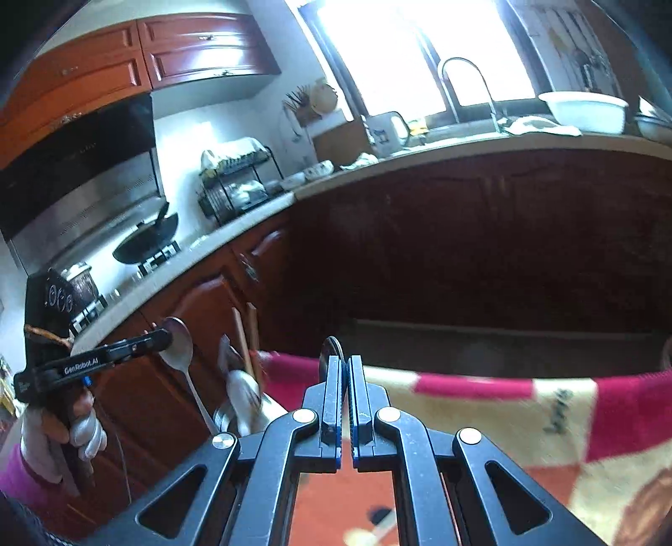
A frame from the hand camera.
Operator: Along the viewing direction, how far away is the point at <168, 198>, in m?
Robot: That's 1.087m.
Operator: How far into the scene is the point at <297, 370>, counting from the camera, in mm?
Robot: 440mm, roughly.
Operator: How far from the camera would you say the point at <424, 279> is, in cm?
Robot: 98.9cm.
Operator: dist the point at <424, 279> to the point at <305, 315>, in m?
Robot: About 0.547m.
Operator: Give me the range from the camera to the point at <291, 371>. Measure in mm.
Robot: Depth: 448mm.
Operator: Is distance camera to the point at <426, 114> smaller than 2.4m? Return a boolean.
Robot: true
